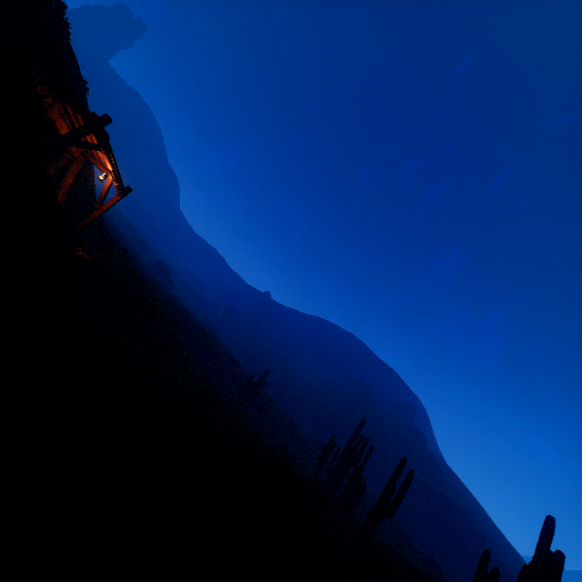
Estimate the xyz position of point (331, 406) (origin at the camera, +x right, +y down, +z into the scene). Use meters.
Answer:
(8.03, 22.83, 57.75)

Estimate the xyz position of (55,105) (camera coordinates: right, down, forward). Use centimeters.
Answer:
(-837, -660, 1032)

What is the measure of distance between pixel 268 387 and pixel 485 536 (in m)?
39.4

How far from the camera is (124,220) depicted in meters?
68.8

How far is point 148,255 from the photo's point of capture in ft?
209

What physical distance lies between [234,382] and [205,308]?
46.5 meters

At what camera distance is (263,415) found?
31359 millimetres

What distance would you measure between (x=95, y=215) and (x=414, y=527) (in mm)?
46587

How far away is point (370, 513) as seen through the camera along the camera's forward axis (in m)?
11.1

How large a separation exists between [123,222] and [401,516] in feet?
250

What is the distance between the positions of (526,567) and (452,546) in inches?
1624

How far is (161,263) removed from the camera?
58719 millimetres

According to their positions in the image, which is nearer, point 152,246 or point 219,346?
point 219,346

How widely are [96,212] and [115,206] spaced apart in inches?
2897

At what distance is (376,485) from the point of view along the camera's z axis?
140 ft

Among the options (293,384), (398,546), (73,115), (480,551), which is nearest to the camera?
(73,115)

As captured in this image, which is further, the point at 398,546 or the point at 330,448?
the point at 398,546

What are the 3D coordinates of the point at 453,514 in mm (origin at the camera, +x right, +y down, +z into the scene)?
(23341, 32102, 41844)

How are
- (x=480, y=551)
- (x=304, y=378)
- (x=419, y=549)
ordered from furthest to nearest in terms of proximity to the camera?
(x=304, y=378) > (x=480, y=551) > (x=419, y=549)

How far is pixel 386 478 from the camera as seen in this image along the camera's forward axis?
1738 inches

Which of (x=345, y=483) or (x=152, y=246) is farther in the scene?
(x=152, y=246)

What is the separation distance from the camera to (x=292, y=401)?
173 ft

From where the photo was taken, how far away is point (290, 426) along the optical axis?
33906 millimetres
